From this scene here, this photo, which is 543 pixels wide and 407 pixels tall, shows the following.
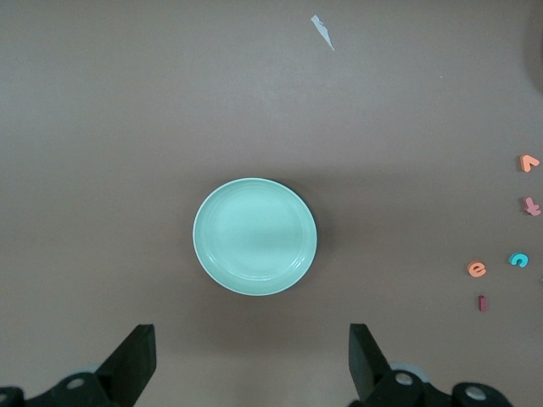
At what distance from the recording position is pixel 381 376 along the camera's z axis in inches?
4.44

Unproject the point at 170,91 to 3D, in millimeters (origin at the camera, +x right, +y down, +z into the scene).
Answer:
(-156, -176, 496)

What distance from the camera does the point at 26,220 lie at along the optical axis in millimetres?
562

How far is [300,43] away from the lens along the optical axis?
470 mm

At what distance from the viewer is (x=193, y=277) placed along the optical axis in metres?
0.57

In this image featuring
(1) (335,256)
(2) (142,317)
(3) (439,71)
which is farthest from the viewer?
(2) (142,317)

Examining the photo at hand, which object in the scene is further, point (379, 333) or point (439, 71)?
point (379, 333)

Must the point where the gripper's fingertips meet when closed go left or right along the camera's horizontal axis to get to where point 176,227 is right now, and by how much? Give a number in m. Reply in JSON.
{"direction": "left", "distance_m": 0.152}

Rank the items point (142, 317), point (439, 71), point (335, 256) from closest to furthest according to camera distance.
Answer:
point (439, 71), point (335, 256), point (142, 317)

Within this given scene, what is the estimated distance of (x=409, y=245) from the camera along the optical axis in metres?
0.53

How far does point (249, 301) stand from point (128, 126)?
350 millimetres

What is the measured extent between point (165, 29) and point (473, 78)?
45.1 cm

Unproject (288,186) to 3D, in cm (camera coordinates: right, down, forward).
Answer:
(2.3, -3.4, 52.2)

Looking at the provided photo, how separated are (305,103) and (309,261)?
0.803 ft

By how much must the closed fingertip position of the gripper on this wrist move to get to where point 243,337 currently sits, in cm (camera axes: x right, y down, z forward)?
(-4.6, 17.4, 43.0)

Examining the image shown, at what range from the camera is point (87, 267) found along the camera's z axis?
1.894 ft

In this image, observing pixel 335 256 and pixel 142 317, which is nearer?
pixel 335 256

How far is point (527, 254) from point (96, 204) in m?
0.71

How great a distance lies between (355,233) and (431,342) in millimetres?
248

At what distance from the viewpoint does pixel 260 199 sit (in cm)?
52.2

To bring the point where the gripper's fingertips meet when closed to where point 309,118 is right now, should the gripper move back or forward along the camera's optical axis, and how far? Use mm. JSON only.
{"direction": "forward", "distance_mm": 330}

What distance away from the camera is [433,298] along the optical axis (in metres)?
0.56

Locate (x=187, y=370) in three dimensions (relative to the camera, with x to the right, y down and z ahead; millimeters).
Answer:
(-163, 310, 619)

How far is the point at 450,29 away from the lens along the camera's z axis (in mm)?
454

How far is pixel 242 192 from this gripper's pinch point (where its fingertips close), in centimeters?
36.7

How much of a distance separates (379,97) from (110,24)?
0.41 m

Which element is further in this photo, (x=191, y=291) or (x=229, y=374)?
(x=229, y=374)
